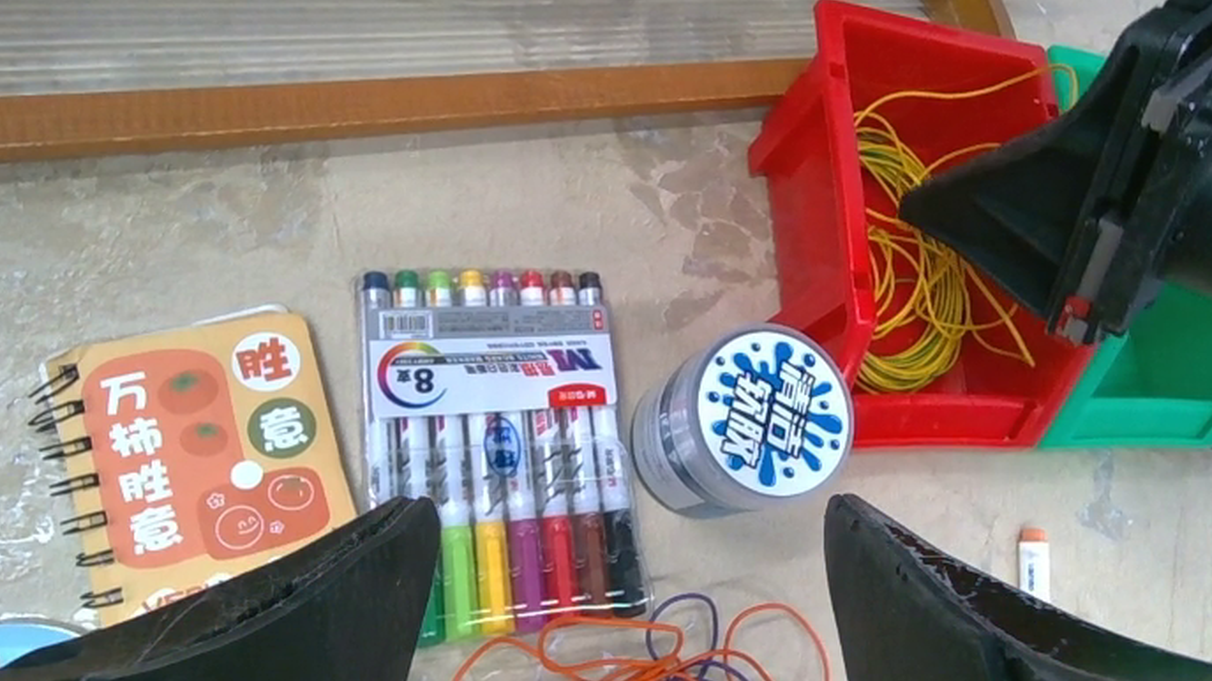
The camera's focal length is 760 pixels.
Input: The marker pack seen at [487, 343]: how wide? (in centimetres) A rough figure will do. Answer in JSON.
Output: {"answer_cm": 9}
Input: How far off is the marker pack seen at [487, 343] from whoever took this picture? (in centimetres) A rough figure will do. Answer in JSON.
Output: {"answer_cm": 29}
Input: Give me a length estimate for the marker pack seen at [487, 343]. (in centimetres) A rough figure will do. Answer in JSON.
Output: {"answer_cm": 14}
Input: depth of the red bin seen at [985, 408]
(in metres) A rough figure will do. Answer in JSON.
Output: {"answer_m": 0.33}
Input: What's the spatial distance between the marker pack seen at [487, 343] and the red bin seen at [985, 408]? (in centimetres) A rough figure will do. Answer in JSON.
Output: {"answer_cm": 21}
